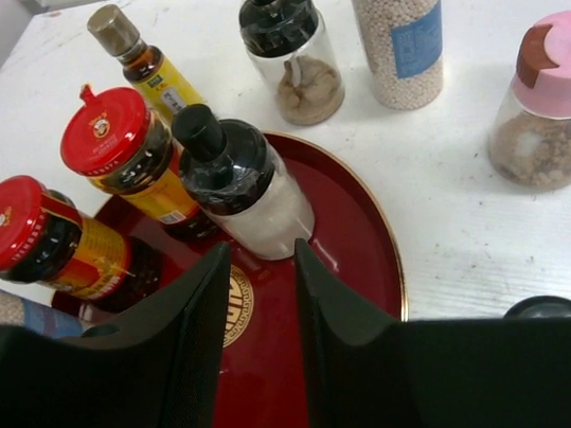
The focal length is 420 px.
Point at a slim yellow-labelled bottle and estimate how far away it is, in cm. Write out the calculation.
Pixel: (152, 74)
Endpoints: (126, 79), (157, 49)
Span in pixels = sqrt((157 - 126)^2 + (79 - 49)^2) = 43 px
Physical span: about 3.5 cm
Distance = focal length * physical span / span in pixels = 420 * 3.5 / 43 = 34.2 cm
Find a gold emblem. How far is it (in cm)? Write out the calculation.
Pixel: (242, 295)
Endpoints: (236, 339), (244, 272)
Span in pixels = sqrt((244 - 236)^2 + (339 - 272)^2) = 67 px
Physical span: about 5.2 cm
Distance = focal length * physical span / span in pixels = 420 * 5.2 / 67 = 32.6 cm
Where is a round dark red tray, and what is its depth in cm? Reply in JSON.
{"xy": [260, 398], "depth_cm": 28.8}
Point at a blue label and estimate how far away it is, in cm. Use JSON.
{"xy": [417, 40], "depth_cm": 28.7}
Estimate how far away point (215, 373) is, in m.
0.109
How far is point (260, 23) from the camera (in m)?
0.300
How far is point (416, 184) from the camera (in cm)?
32.0
